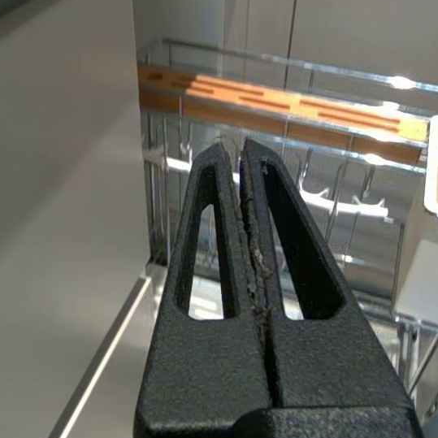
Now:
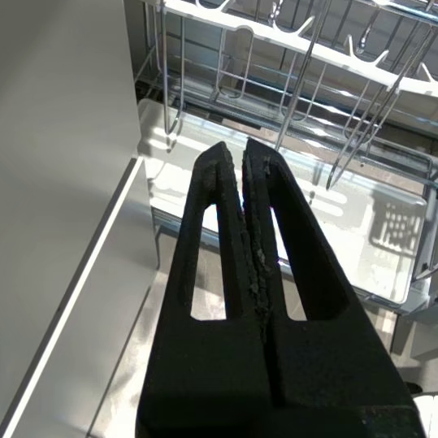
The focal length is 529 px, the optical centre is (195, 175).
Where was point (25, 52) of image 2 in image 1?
[85, 146]
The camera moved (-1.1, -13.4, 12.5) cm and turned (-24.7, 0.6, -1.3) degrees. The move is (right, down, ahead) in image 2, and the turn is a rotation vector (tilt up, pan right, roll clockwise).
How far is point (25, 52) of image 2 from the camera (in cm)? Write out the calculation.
Match in image 1: (85, 146)
Lens distortion: small
Without the rotation = (85, 146) rotated by (24.7, -0.6, 1.3) degrees = (68, -108)
Shift in y = -108 - 52 = -160 px
Pixels from centre = -108 - 175 = -283 px
Depth = (focal length × move down - pixels from centre × move ahead) / shift = (529 × (-13.4) - (-283) × 12.5) / (-160) = (-7088.6 - (-3537.5)) / (-160) = -3551.1 / (-160) = 22.2 cm
